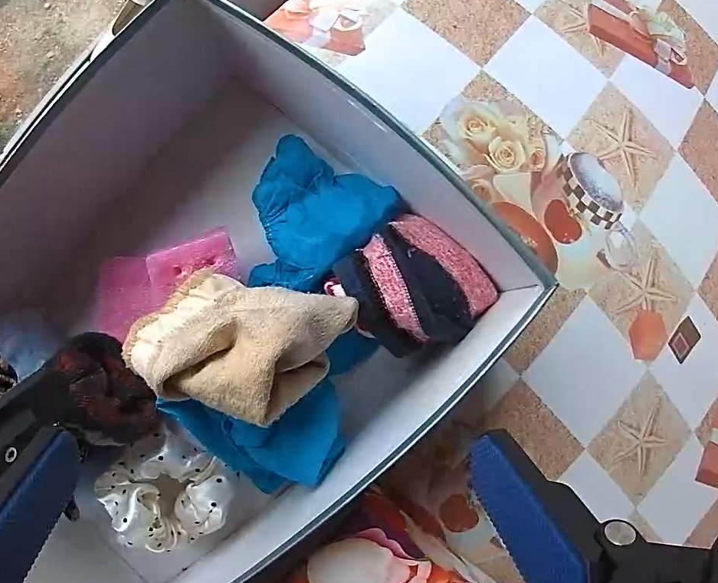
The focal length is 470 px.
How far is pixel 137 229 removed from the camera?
10.23 inches

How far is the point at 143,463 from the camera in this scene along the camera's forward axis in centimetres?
21.1

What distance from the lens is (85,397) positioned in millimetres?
178

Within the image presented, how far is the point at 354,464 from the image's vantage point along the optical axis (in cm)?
18.5

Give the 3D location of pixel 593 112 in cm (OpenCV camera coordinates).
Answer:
(15.5, -11.2, 26.2)

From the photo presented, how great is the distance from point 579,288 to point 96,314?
27.8 centimetres

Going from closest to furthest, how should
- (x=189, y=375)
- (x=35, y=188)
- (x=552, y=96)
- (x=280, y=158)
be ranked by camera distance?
(x=189, y=375), (x=35, y=188), (x=280, y=158), (x=552, y=96)

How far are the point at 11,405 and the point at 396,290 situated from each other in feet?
0.485

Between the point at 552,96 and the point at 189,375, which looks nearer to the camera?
the point at 189,375

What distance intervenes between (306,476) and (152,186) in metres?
0.191

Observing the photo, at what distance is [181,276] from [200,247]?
0.017m

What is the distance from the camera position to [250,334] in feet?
0.537

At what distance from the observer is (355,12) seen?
26.7cm

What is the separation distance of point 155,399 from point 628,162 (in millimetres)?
312

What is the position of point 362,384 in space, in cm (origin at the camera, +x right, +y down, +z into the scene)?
(0.3, 5.0, 25.2)

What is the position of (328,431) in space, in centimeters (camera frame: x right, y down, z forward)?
(-1.2, 5.9, 19.2)

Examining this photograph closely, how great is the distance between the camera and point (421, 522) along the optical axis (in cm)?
25.2

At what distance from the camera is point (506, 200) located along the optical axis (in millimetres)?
261

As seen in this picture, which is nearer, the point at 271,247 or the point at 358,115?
the point at 358,115

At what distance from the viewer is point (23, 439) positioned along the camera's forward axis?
10.9cm

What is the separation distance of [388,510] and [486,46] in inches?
10.71

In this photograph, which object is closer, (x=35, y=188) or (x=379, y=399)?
(x=35, y=188)

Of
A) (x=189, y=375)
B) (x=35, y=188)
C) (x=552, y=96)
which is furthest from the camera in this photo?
(x=552, y=96)
